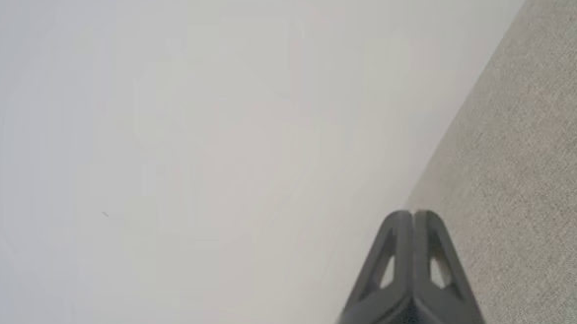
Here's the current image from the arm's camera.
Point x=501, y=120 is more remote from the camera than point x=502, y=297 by 69mm.
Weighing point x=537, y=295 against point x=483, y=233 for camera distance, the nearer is point x=537, y=295.
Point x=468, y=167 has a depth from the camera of 323mm.
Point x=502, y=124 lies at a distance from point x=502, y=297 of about 120mm.
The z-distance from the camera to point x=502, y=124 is 297mm.
